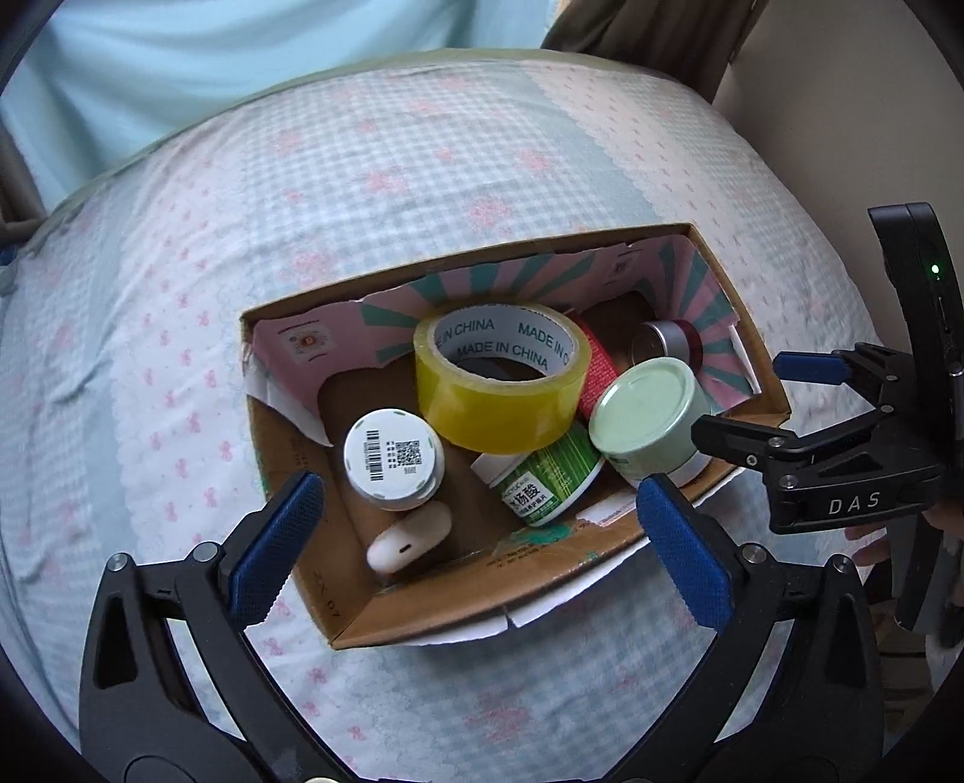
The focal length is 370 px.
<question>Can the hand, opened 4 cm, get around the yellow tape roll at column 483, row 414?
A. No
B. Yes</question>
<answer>A. No</answer>
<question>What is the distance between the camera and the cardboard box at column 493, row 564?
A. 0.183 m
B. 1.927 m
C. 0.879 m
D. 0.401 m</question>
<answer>A. 0.183 m</answer>
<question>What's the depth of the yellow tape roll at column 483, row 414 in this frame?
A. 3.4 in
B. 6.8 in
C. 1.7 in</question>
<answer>B. 6.8 in</answer>
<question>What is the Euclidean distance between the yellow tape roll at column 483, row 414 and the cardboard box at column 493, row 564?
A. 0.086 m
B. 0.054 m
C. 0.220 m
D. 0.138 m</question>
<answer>A. 0.086 m</answer>
